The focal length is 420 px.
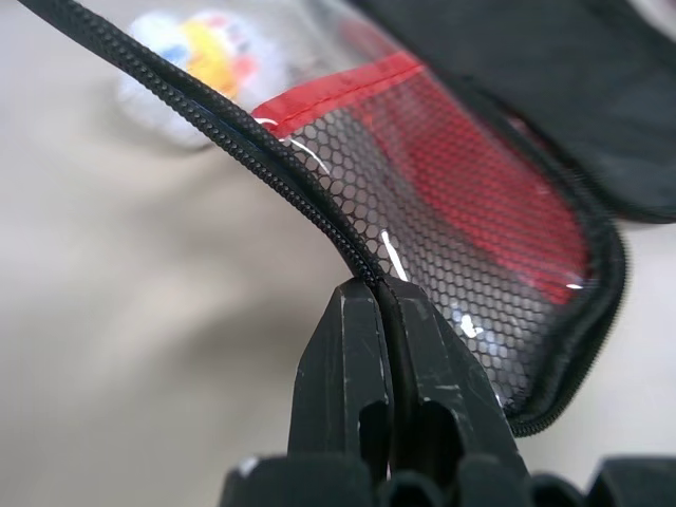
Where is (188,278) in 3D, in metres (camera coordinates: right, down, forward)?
(-0.049, 0.008, 0.138)

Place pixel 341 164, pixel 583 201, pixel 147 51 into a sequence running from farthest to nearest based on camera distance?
pixel 583 201 → pixel 341 164 → pixel 147 51

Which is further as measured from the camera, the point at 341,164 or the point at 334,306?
the point at 341,164

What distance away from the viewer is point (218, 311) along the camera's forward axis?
0.13m

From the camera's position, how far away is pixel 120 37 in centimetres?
7.2

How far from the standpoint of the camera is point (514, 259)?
0.14 metres

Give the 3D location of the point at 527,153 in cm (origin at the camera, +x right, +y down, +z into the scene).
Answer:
(7.6, -4.1, 16.6)

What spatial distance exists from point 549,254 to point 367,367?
10.7 centimetres

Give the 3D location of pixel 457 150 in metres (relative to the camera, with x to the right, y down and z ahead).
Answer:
(0.043, -0.038, 0.150)

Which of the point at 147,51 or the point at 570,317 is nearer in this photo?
the point at 147,51

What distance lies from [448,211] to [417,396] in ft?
0.28

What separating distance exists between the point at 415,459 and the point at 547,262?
0.339ft

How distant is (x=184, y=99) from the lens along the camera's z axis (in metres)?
0.07

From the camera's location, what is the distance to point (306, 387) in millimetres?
65

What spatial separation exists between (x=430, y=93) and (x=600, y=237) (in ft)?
0.28

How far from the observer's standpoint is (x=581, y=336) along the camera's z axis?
0.424ft

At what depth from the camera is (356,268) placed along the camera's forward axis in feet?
0.30

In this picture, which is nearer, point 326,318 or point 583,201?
point 326,318

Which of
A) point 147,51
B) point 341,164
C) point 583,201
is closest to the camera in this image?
point 147,51

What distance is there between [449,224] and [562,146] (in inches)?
3.18

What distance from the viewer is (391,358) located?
2.70 inches

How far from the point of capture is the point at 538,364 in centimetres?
12.1

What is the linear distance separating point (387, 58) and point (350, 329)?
4.69 inches
